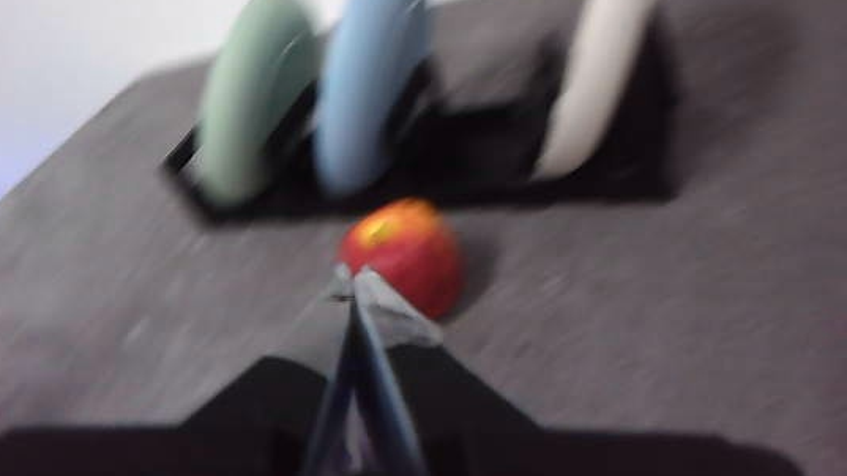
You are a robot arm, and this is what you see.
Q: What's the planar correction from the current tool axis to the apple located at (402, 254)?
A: Shift 1.1 inches right and 5.1 inches down.
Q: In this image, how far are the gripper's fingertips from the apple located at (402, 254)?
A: It's 11.0 inches.
